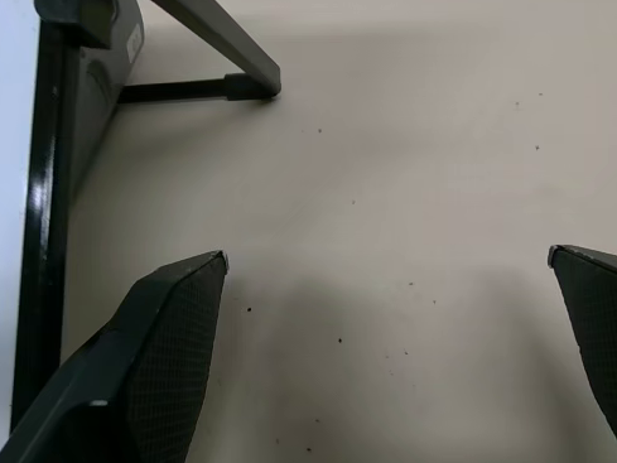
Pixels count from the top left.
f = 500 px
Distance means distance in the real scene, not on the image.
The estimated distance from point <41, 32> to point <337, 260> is 7.9 centimeters.
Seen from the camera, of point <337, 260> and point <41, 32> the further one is point <337, 260>.
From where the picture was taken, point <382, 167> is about 14.0 centimeters away.
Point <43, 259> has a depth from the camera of 8.6 centimeters.
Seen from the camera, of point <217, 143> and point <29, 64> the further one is point <217, 143>.
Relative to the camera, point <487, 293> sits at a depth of 11.7 centimeters.
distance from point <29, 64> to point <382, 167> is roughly 8.7 centimeters
